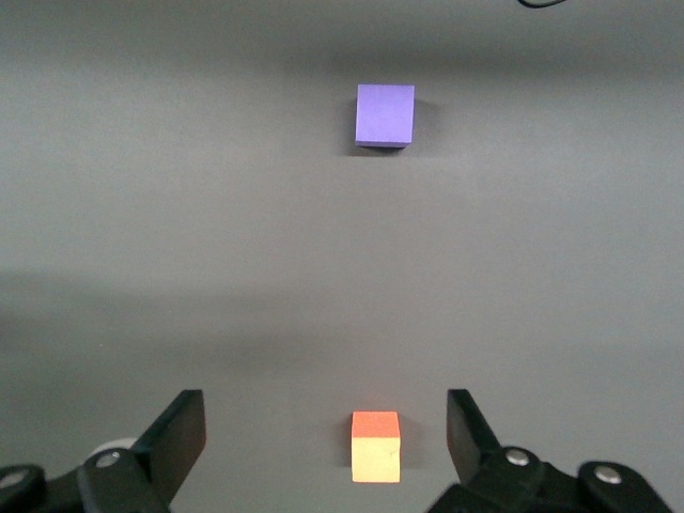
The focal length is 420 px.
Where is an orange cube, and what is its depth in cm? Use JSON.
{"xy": [376, 438], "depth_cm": 51.4}
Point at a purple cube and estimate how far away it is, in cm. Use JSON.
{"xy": [383, 106], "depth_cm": 45.1}
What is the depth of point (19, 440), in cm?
60.2
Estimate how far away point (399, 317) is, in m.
0.547
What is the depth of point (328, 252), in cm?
53.6
